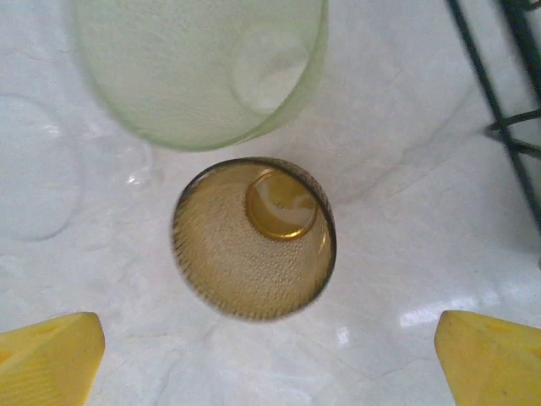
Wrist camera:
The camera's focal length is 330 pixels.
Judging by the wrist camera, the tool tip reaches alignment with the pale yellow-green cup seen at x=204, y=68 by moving up.
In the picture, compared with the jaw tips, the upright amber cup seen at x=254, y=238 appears higher.
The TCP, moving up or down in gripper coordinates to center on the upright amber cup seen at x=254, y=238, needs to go 4.1 cm down.
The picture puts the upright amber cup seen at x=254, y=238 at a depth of 21.3 cm.
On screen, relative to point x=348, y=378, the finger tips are higher.
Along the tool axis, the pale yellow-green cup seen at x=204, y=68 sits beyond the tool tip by 15.8 cm.
